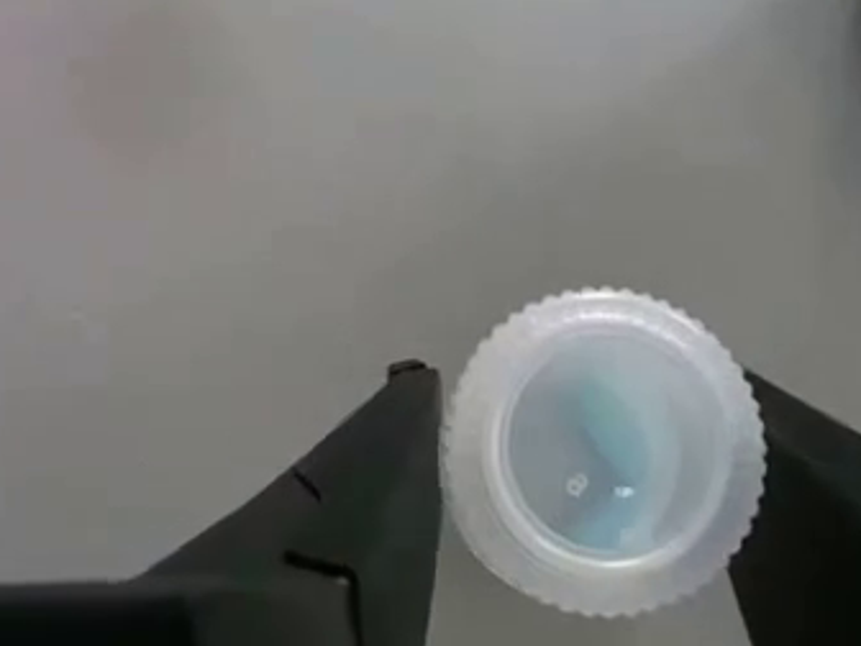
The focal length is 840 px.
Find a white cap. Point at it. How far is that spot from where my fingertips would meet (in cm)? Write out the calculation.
Where the fingertips would meet: pixel (591, 405), depth ≈ 10.9 cm
White cap: pixel (606, 421), depth ≈ 8.6 cm
Ahead = object depth - fingertip depth = 8.6 - 10.9 = -2.3 cm
Right of the fingertips ≈ -0.1 cm
Down from the fingertips ≈ -0.2 cm
Straight-line distance = √(ahead² + right² + down²) = √((-2.3)² + (-0.1)² + (-0.2)²) = 2.3 cm
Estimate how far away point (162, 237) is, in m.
0.146
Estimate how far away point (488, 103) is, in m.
0.157
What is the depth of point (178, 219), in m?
0.147
